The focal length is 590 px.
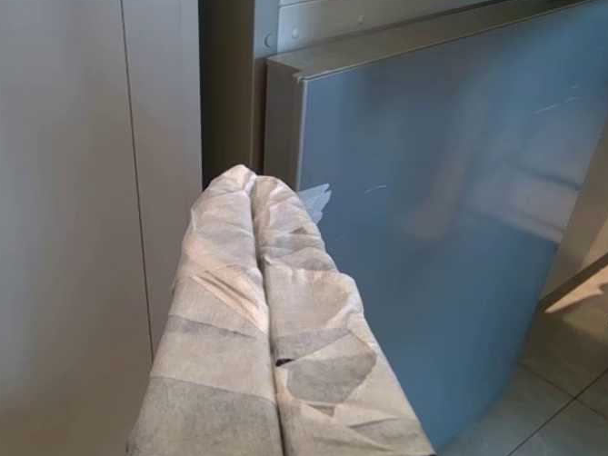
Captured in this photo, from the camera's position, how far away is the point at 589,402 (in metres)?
1.307

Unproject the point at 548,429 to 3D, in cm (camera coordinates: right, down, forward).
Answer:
(45.7, 38.6, 123.8)

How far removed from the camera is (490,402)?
3.973ft

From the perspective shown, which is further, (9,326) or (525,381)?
(525,381)

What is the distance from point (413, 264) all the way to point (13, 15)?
50.5 centimetres

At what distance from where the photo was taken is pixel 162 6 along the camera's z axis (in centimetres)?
44.3

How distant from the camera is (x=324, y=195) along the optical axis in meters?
0.542

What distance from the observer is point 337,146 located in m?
0.522

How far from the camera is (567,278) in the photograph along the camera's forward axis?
4.781ft

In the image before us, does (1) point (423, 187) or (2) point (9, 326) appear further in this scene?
(1) point (423, 187)

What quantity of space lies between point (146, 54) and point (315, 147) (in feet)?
0.514

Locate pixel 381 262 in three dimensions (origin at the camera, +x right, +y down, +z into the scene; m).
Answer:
(0.079, 0.038, 0.666)

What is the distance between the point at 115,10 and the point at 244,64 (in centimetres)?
12.6

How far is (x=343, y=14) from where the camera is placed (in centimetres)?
55.2

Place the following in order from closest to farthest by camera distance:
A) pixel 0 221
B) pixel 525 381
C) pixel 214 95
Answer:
pixel 0 221 < pixel 214 95 < pixel 525 381

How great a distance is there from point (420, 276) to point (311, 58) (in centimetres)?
34.1

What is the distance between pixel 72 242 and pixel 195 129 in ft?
0.484

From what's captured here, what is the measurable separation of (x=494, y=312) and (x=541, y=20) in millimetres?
469

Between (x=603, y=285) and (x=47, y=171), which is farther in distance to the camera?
(x=603, y=285)

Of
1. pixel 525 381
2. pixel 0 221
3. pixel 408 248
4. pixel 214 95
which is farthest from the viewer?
pixel 525 381

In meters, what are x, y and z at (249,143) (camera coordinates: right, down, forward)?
(-0.051, -0.077, 0.541)

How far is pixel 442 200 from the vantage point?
0.697m

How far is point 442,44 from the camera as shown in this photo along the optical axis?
56.4 centimetres
